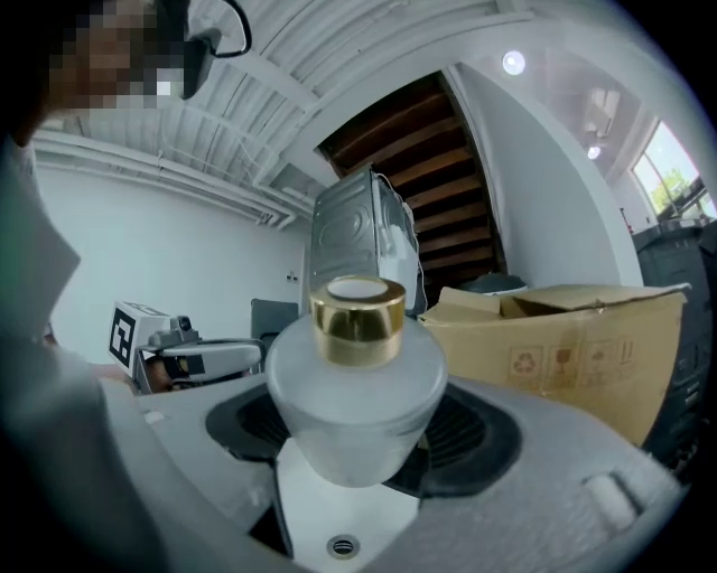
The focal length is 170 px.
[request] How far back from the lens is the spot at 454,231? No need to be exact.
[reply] 1.7 metres.
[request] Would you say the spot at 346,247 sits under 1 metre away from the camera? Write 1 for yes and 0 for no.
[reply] 1
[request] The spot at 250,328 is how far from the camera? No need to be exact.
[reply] 1.8 metres.
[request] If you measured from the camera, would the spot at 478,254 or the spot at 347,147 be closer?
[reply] The spot at 347,147.
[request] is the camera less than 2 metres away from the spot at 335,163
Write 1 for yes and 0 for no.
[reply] 1
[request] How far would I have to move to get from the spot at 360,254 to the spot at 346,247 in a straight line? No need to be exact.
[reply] 0.1 metres.
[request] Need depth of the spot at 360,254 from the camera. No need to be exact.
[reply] 0.8 metres.
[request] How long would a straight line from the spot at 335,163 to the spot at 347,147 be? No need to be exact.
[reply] 0.2 metres.
